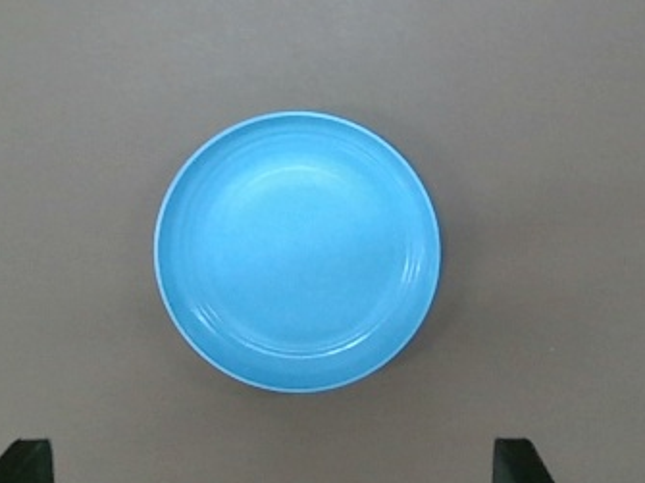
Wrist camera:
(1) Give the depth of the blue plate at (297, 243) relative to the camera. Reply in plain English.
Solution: That's 0.531 m.
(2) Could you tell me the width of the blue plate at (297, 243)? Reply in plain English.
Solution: Approximately 0.198 m.
